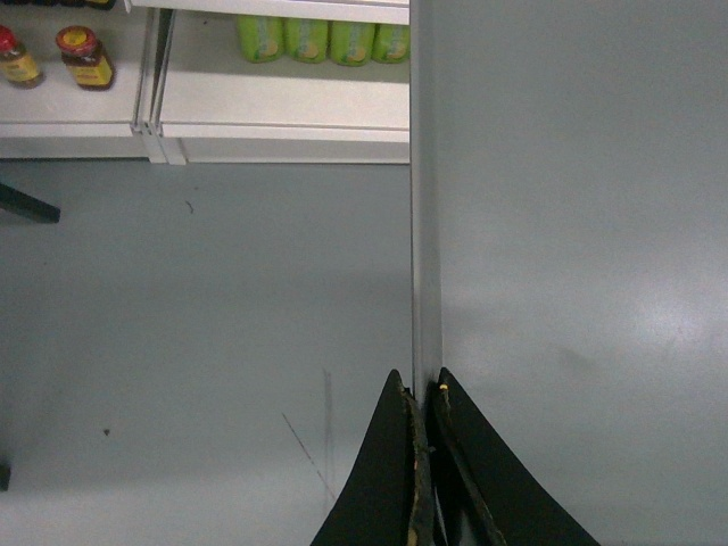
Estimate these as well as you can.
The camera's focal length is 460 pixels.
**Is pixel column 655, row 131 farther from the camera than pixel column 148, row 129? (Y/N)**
N

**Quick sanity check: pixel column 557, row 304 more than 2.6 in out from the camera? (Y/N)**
Y

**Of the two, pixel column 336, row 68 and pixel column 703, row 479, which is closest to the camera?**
Pixel column 703, row 479

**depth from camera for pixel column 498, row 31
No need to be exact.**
Approximately 5 in

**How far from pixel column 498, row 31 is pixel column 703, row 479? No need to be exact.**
Approximately 5 in

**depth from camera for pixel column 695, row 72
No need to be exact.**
Approximately 5 in

